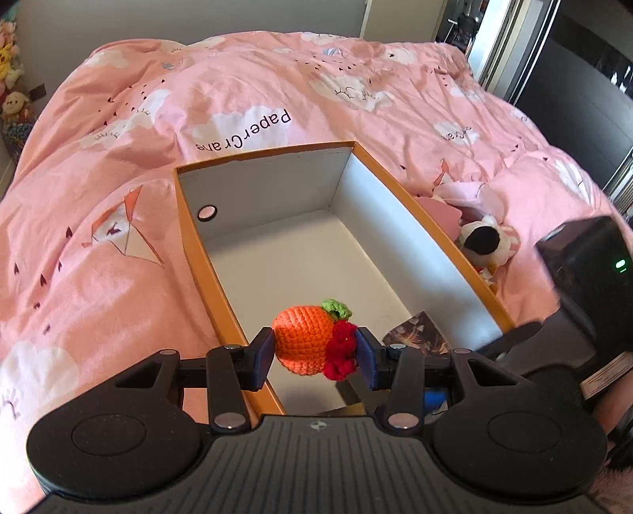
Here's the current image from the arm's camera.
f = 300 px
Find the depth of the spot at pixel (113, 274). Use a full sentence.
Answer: In camera coordinates, the spot at pixel (113, 274) has a depth of 9.1 in.
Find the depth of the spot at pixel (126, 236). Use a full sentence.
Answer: In camera coordinates, the spot at pixel (126, 236) has a depth of 10.8 in.
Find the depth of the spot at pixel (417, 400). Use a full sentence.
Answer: In camera coordinates, the spot at pixel (417, 400) has a depth of 2.8 in.
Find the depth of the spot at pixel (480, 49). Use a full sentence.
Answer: In camera coordinates, the spot at pixel (480, 49) has a depth of 90.3 in.
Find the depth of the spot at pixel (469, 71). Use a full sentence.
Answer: In camera coordinates, the spot at pixel (469, 71) has a depth of 41.2 in.
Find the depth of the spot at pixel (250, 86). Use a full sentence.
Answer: In camera coordinates, the spot at pixel (250, 86) has a depth of 17.9 in.
